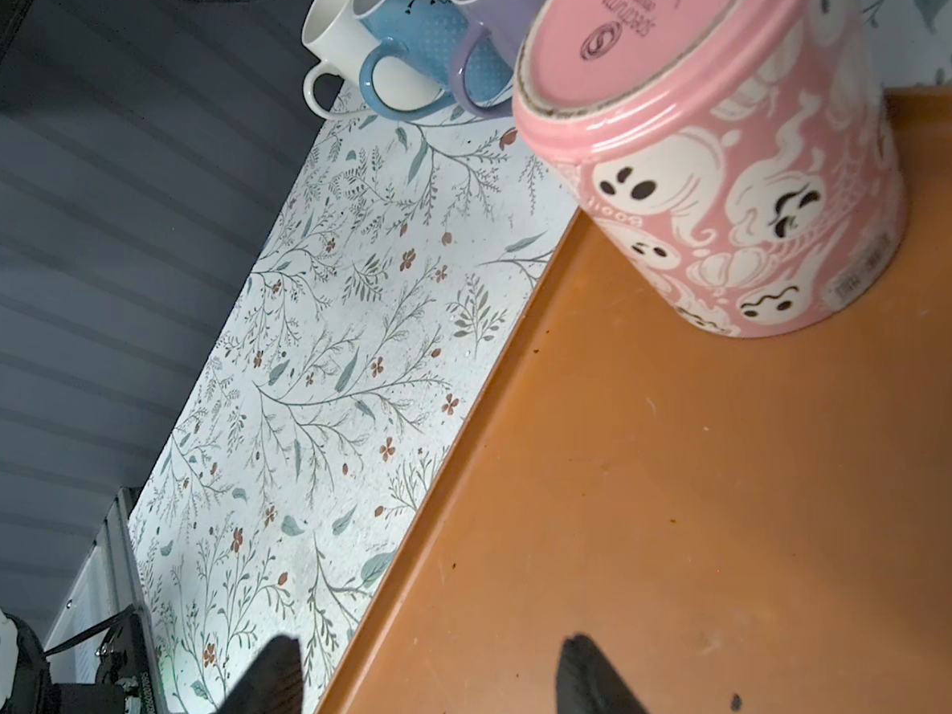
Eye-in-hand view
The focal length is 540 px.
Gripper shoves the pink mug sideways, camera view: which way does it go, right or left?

right

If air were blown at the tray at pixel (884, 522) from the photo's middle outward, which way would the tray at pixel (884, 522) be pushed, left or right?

right

